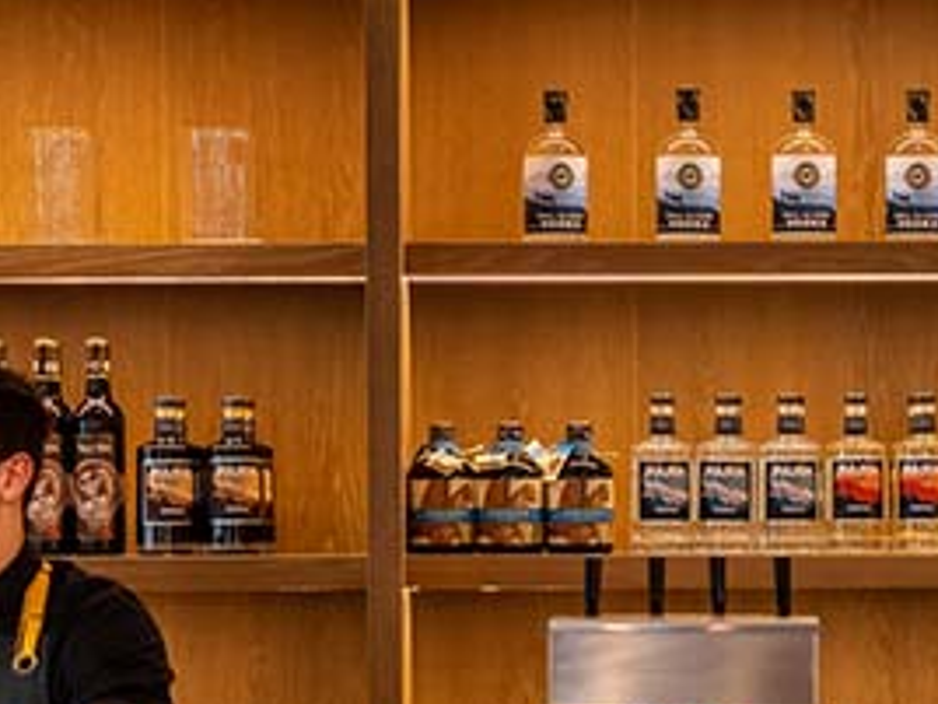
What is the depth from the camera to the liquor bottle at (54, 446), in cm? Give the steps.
Edge pixels: (49, 338), (51, 553)
Real span across the view ≈ 33.8 cm
Span in the image = √((51 − 49)² + (553 − 338)²) = 215 px
Focal length ≈ 3890 px
Depth = focal length × real span / span in the image = 3890 × 33.8 / 215 = 611.5 cm
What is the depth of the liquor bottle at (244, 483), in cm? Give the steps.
Edge pixels: (240, 397), (240, 550)
Real span across the view ≈ 24.1 cm
Span in the image = 550 − 397 = 153 px
Depth = focal length × real span / span in the image = 3890 × 24.1 / 153 = 612.7 cm
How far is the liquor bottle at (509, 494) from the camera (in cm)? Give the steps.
Edge pixels: (510, 421), (510, 552)
Real span across the view ≈ 20.3 cm
Span in the image = 552 − 421 = 131 px
Depth = focal length × real span / span in the image = 3890 × 20.3 / 131 = 602.8 cm
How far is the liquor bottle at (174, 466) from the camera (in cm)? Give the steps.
Edge pixels: (170, 397), (169, 554)
Real span across the view ≈ 24.7 cm
Span in the image = √((170 − 169)² + (554 − 397)²) = 157 px
Depth = focal length × real span / span in the image = 3890 × 24.7 / 157 = 612.0 cm
